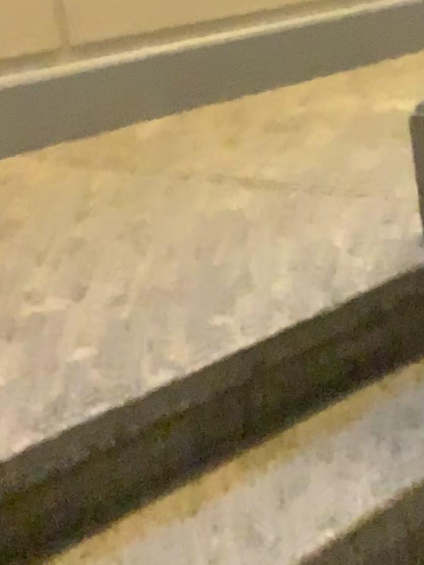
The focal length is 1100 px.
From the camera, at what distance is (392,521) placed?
1593mm

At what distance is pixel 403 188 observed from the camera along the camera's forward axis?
8.62 ft

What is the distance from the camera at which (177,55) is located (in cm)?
446

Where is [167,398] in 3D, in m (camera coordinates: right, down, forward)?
(-0.07, 0.18, 1.73)

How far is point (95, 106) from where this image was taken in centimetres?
422

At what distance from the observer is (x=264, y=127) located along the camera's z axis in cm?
373

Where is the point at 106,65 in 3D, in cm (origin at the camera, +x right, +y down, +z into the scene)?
(-41, -84, 426)

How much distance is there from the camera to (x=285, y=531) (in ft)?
4.99

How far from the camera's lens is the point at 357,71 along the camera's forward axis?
4.74m

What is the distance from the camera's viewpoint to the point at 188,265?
7.53 feet

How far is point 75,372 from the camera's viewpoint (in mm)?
1798

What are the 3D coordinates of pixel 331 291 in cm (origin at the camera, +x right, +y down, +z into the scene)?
(21, 2, 198)
